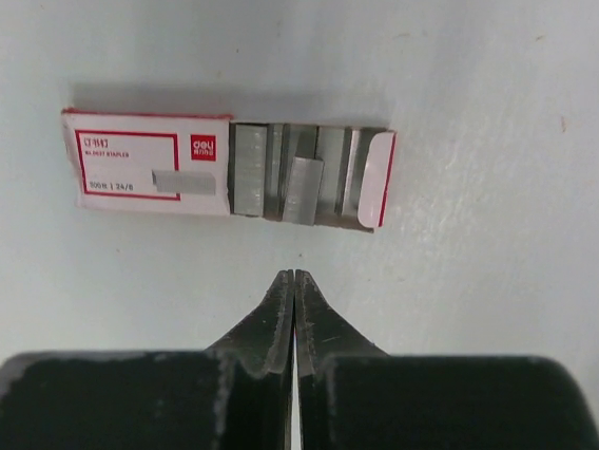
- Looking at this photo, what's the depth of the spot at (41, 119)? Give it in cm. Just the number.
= 17.0
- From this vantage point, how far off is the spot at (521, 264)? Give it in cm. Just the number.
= 17.2
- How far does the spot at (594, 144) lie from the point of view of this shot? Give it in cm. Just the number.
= 15.5
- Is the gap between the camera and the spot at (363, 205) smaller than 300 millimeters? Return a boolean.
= True
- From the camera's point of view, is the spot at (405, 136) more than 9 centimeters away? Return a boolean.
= True
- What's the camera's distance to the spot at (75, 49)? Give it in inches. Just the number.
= 6.3
